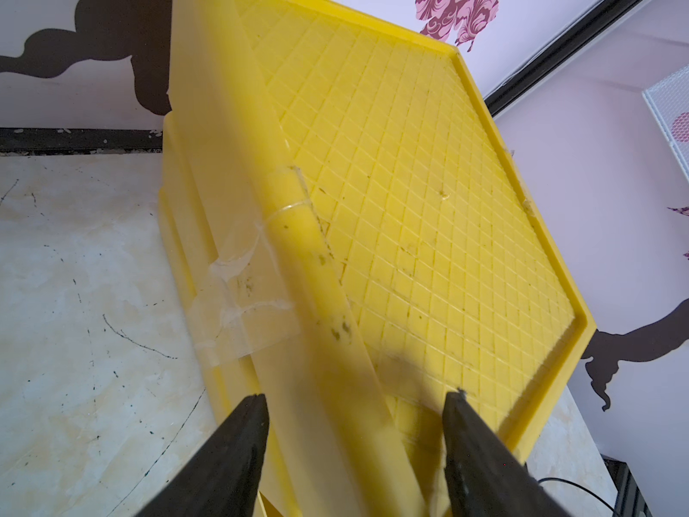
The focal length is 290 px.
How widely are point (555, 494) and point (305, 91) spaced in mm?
633

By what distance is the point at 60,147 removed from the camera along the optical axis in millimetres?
253

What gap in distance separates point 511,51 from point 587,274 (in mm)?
434

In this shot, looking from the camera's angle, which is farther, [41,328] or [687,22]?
[687,22]

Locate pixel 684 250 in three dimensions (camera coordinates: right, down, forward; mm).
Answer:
(567, -12, 473)

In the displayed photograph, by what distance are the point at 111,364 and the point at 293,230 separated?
0.229m

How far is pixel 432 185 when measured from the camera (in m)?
0.142

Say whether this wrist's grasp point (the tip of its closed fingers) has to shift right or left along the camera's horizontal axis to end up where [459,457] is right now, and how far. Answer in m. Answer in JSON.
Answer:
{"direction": "right", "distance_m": 0.031}

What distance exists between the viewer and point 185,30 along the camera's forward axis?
0.102m

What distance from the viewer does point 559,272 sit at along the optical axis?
0.604ft

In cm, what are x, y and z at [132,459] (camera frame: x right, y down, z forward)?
(-15.3, 13.5, 21.5)

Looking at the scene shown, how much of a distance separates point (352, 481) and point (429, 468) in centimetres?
2.4

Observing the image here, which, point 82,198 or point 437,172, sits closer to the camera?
point 437,172

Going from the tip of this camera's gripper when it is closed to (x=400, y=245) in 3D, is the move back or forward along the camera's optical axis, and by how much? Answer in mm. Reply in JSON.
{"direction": "forward", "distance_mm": 21}

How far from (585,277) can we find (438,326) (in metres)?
0.657

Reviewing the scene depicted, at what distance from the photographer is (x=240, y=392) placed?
158 mm

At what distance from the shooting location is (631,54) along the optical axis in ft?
1.544

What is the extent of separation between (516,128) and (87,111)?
721 mm

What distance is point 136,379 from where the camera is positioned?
229 millimetres

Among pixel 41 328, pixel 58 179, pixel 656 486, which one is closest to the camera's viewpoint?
pixel 41 328

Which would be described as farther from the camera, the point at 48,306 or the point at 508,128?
the point at 508,128

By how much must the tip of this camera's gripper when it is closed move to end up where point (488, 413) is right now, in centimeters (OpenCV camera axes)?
(5.2, 0.7, 1.1)

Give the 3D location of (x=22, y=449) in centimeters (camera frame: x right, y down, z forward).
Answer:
(-20.4, 11.3, 19.0)

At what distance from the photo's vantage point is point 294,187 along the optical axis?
0.283 feet

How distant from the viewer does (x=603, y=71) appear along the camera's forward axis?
0.500m

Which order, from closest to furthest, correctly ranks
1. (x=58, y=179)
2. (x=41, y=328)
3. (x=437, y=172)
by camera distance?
1. (x=437, y=172)
2. (x=41, y=328)
3. (x=58, y=179)

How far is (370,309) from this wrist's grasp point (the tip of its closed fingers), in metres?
0.032
